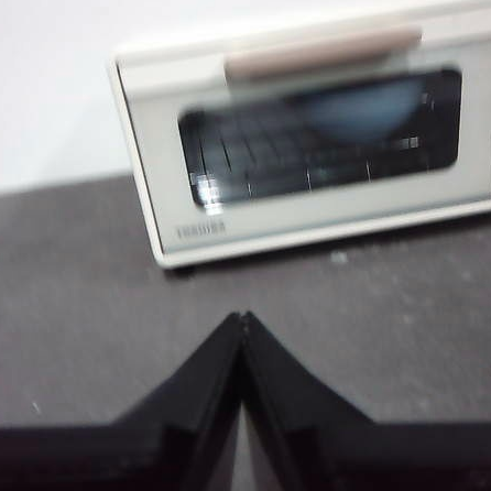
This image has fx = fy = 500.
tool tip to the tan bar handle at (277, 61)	25.9 centimetres
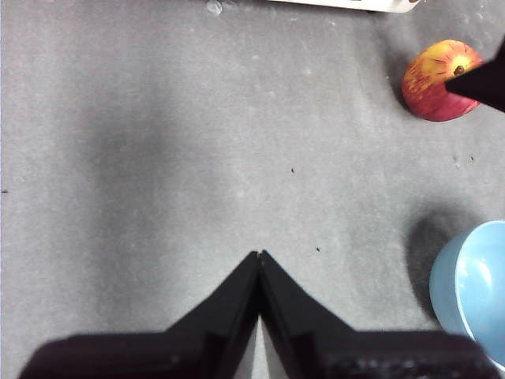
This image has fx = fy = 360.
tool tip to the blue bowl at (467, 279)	29.8 centimetres
